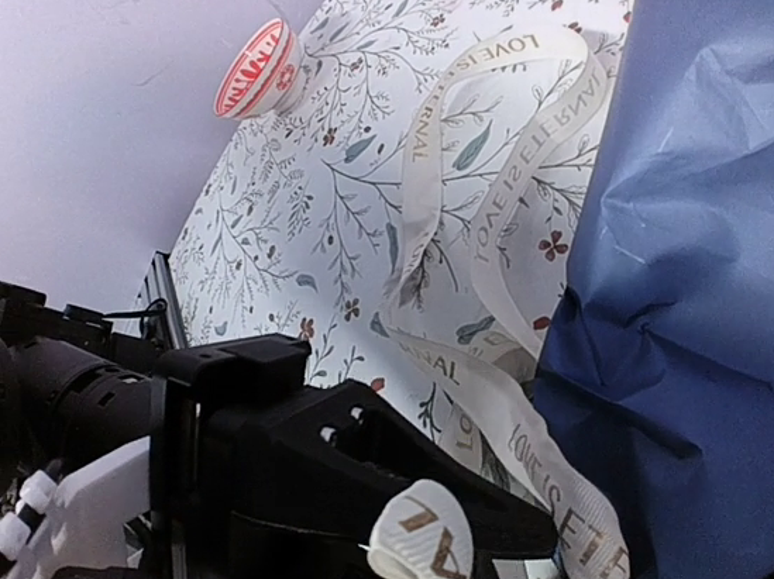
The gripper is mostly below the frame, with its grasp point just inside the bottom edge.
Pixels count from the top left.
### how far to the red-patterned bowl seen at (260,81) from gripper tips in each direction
left by 169 mm, up by 126 mm, forward by 358 mm

